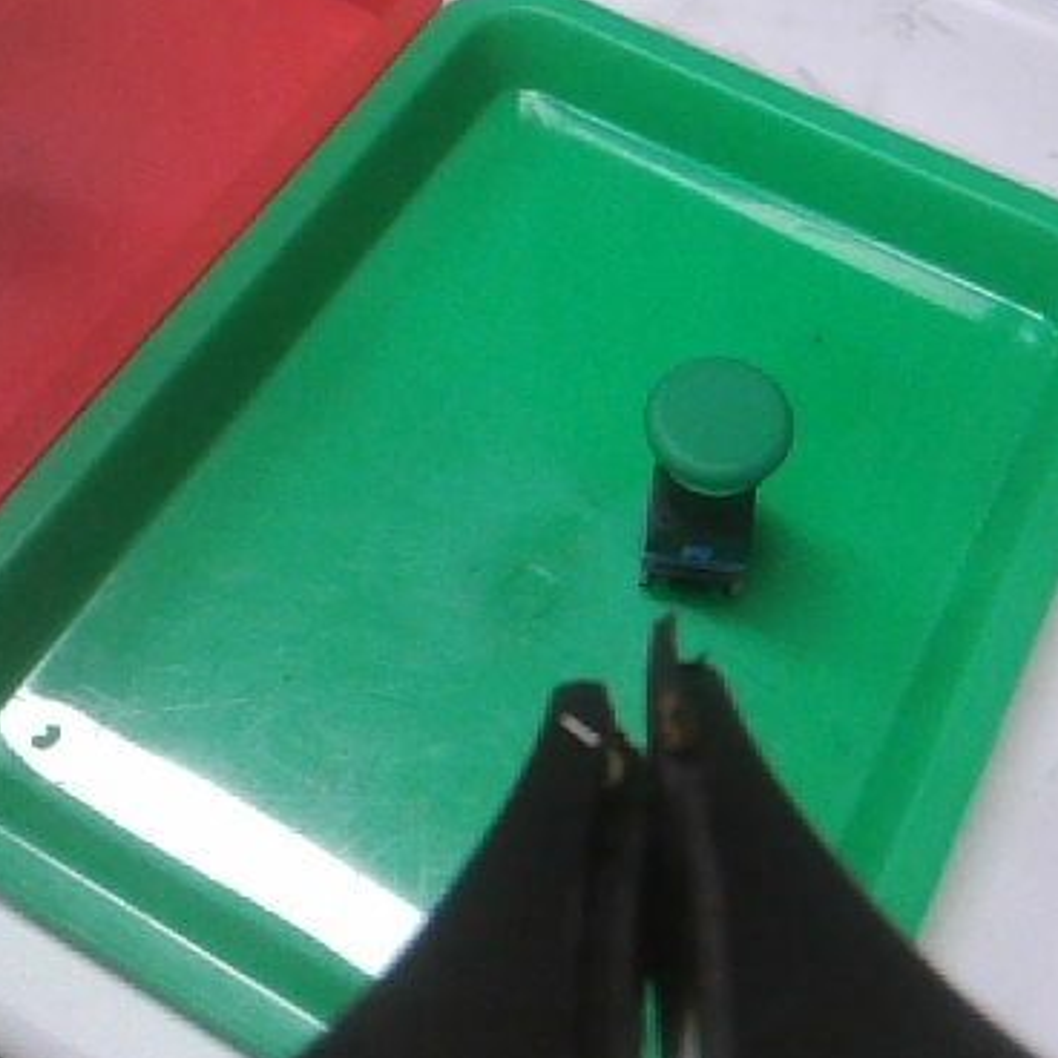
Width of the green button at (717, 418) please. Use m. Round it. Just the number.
0.04
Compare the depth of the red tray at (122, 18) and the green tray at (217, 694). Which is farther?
red tray
